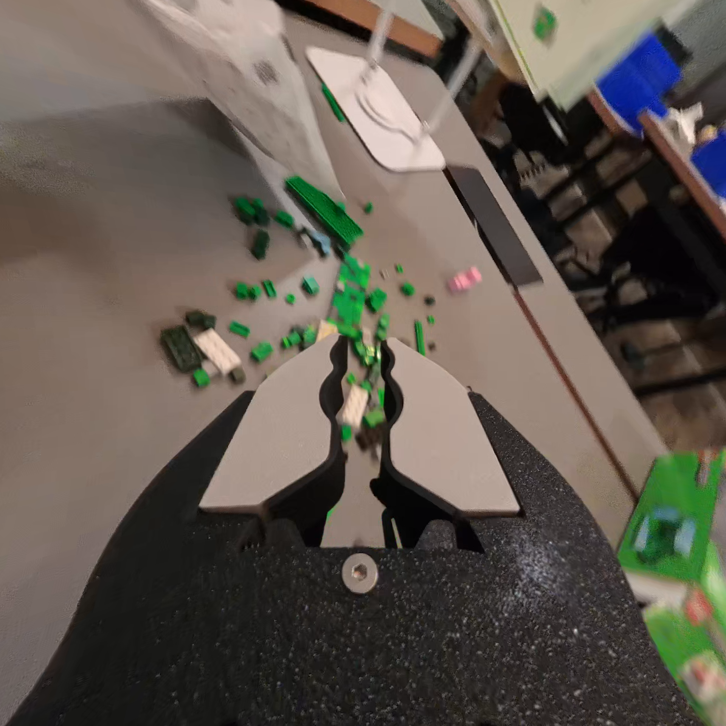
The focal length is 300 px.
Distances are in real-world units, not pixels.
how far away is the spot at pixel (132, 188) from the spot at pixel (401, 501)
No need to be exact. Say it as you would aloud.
Thirty-two centimetres.
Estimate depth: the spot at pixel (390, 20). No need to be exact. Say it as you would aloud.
Fifty-four centimetres.
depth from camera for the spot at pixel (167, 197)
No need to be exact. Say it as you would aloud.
Twenty-six centimetres.
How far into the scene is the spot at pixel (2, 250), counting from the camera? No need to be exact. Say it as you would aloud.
Twenty centimetres.
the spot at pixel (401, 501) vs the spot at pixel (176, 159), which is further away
The spot at pixel (176, 159).
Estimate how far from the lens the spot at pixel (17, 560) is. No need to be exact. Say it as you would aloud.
Fifteen centimetres.
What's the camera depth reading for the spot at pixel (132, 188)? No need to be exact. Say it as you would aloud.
Twenty-five centimetres.
